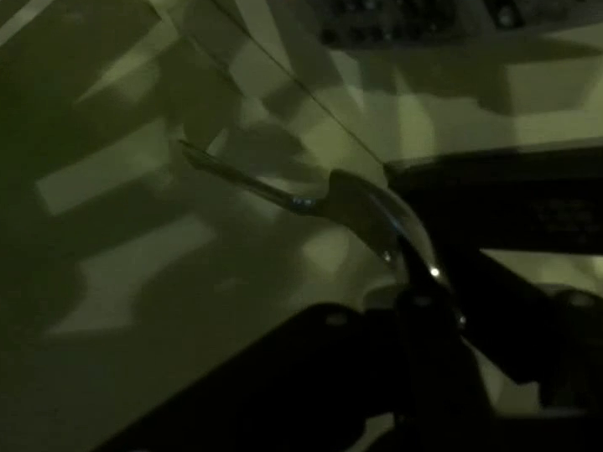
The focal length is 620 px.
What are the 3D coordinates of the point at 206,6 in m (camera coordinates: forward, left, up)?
(0.314, 0.048, 0.113)

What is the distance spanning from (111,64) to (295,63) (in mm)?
91

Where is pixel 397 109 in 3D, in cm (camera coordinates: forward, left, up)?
(29.6, -4.7, 5.7)

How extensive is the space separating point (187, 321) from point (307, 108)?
128 mm

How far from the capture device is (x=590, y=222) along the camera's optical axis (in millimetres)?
246

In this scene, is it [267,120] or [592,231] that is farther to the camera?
[267,120]

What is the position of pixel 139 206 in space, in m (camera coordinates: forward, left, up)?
(0.298, 0.077, 0.009)

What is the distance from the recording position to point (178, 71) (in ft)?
1.028

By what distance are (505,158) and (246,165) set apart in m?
0.130

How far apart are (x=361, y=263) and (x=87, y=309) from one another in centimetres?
14.2

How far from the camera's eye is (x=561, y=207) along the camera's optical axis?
0.818 ft

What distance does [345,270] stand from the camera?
336 mm

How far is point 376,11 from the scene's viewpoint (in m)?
0.219

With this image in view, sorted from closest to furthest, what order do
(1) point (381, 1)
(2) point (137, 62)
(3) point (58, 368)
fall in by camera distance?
(1) point (381, 1) → (3) point (58, 368) → (2) point (137, 62)

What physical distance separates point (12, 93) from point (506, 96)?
21.6 centimetres

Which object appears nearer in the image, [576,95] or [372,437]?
[576,95]

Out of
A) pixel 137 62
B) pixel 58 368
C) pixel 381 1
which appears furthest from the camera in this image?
pixel 137 62

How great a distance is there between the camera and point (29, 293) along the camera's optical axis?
0.903 feet

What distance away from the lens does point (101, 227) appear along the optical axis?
0.953 ft

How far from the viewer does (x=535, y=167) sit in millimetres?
252

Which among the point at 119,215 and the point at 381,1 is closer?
the point at 381,1

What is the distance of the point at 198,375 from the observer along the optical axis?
0.298 m

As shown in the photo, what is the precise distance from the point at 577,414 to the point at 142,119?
0.256 metres
